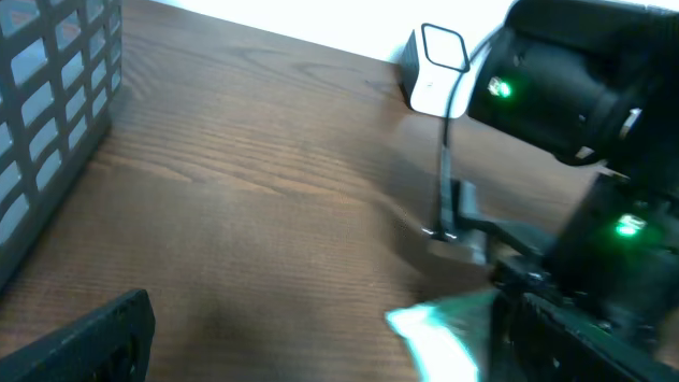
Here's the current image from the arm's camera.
**Question:** The spot at (390, 336) is how far from the camera?
**Answer:** About 0.24 meters.

**Question:** Depth to the spot at (470, 210), please.
**Answer:** That's 0.23 meters.

**Question:** At what distance from the camera does the spot at (278, 266) appear?
**Answer:** I'd say 0.26 meters.

**Question:** Between the spot at (412, 155) and the spot at (565, 64), what's closest to the camera?
**Answer:** I'd say the spot at (565, 64).

**Question:** What's the z-distance of the spot at (523, 240) from the camera?
**Answer:** The depth is 0.21 meters.

